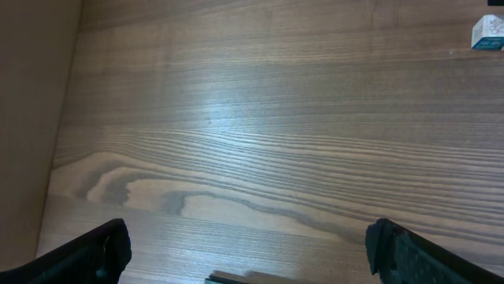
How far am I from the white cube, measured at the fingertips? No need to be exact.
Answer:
Approximately 16 inches.
